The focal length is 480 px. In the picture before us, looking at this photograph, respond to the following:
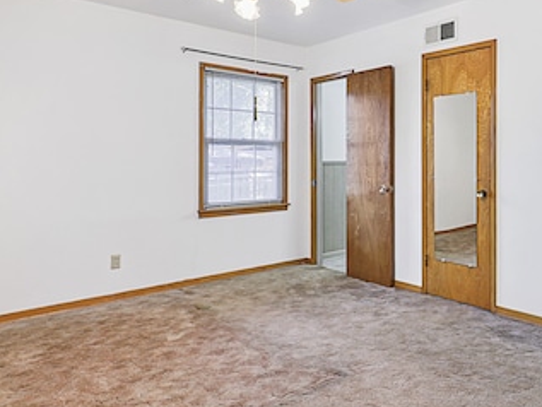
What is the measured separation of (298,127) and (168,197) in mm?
1617

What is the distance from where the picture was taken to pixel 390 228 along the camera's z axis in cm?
445

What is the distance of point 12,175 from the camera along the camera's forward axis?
3984 millimetres

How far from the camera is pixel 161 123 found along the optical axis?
459 centimetres

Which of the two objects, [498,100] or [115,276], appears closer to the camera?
[498,100]

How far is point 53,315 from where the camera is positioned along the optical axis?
4.15 metres

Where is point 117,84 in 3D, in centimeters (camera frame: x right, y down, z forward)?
(-128, -105, 434)

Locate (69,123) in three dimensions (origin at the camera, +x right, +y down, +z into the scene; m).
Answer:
(-1.58, -0.67, 4.17)

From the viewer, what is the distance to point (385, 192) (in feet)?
14.7

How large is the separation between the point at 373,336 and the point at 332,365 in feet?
1.72

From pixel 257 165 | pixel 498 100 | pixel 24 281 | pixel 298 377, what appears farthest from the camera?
pixel 257 165

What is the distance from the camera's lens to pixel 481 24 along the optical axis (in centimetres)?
344

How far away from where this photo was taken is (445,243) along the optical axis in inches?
156

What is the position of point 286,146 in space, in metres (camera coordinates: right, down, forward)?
(0.20, -0.65, 5.33)

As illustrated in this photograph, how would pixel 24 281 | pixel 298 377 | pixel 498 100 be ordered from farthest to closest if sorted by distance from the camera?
pixel 24 281 > pixel 498 100 > pixel 298 377

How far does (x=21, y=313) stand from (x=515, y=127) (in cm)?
395

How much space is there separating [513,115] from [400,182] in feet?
4.24

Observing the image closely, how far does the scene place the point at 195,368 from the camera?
117 inches

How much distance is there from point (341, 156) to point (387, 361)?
3355mm

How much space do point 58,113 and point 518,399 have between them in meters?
3.79

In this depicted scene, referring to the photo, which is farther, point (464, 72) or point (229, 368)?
point (464, 72)

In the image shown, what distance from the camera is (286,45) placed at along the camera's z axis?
5.21 m

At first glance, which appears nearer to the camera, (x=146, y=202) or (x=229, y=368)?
(x=229, y=368)
